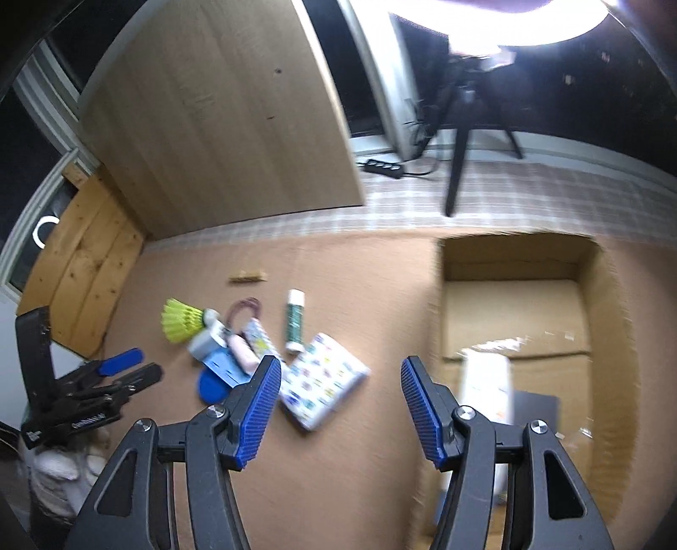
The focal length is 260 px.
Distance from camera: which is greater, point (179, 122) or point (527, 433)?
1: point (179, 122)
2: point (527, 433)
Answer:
1
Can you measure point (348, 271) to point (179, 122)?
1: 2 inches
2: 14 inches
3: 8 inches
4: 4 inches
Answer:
2
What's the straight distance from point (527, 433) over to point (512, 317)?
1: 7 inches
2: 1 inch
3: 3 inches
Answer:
1
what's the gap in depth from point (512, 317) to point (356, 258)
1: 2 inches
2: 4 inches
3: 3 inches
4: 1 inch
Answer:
2
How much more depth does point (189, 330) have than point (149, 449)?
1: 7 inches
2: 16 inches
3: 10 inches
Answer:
3
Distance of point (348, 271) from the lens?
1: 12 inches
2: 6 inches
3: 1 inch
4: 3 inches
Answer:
1
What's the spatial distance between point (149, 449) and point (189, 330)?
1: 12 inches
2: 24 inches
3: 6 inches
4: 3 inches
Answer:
1
